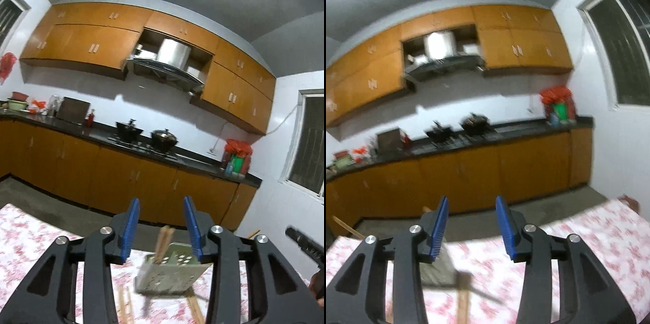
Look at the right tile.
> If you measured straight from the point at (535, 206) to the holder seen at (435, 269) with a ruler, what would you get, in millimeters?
1477 millimeters.
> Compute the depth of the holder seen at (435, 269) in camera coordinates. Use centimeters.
24.6 centimeters.
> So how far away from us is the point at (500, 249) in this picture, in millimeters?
390 millimeters.
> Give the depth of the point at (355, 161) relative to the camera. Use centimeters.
160.3 centimeters.
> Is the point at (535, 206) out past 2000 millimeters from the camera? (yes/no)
No.
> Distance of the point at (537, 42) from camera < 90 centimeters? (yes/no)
No.
